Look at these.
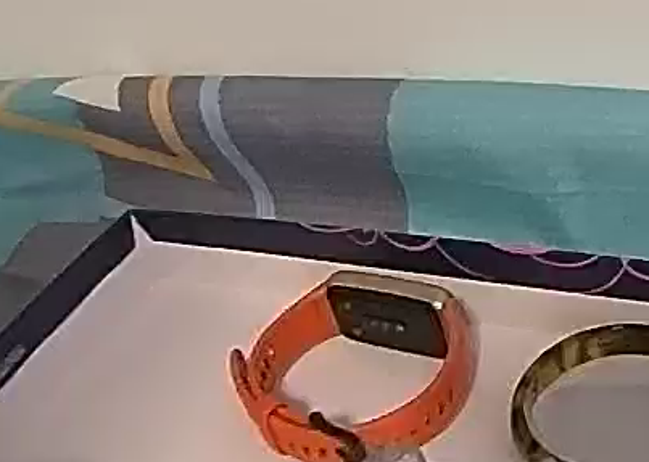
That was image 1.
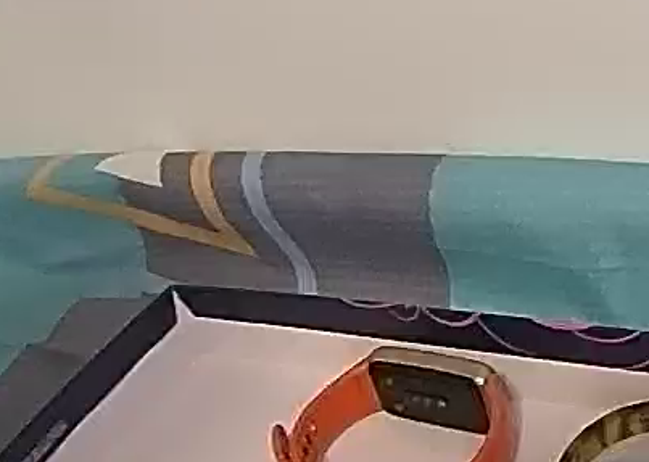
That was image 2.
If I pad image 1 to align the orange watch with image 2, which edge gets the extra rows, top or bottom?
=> Top
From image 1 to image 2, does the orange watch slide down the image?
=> Yes
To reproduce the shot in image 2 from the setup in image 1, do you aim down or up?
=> Up
